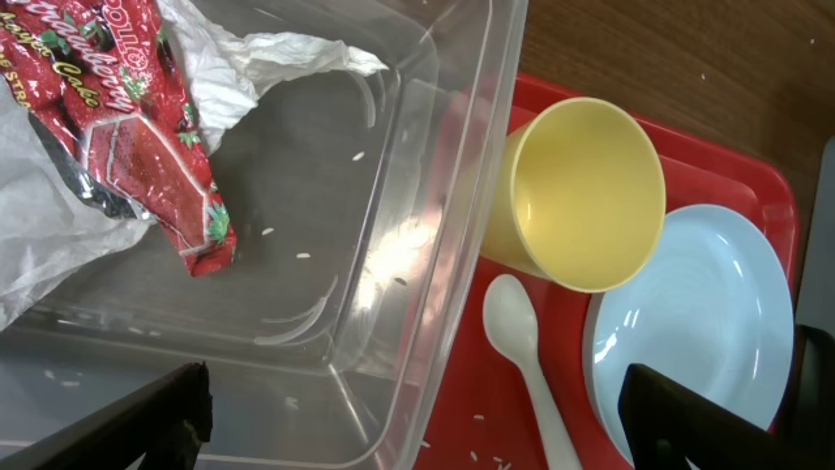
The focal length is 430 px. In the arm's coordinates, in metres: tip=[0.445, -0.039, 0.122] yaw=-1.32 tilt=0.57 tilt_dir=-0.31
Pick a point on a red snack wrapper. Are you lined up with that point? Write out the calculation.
Red snack wrapper: at (88, 67)
Where the gripper would land: (333, 306)
Error right in the image ≈ -0.097 m
Error up in the image ≈ 0.098 m
Image right, in the arm's axes = (cos(yaw), sin(yaw)) = (cos(-1.32), sin(-1.32)) = (0.248, -0.969)
Image up, in the arm's axes = (-sin(yaw), cos(yaw)) = (0.969, 0.248)
Move = error right × image right + error up × image up = -0.097 × (0.248, -0.969) + 0.098 × (0.969, 0.248) = (0.071, 0.118) m
Target = tip + move = (0.445, -0.039) + (0.071, 0.118) = (0.516, 0.079) m
Distance to move = √(0.071² + 0.118²) = 0.138 m
Lined up (within 0.02 m)? 0.138 ≥ 0.02, so no
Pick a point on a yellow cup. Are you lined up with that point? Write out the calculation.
Yellow cup: at (576, 222)
Where the gripper would land: (333, 306)
Error right in the image ≈ 0.119 m
Error up in the image ≈ 0.044 m
Image right, in the arm's axes = (cos(yaw), sin(yaw)) = (cos(-1.32), sin(-1.32)) = (0.248, -0.969)
Image up, in the arm's axes = (-sin(yaw), cos(yaw)) = (0.969, 0.248)
Move = error right × image right + error up × image up = 0.119 × (0.248, -0.969) + 0.044 × (0.969, 0.248) = (0.072, -0.104) m
Target = tip + move = (0.445, -0.039) + (0.072, -0.104) = (0.517, -0.143) m
Distance to move = √(0.072² + (-0.104)²) = 0.126 m
Lined up (within 0.02 m)? 0.126 ≥ 0.02, so no
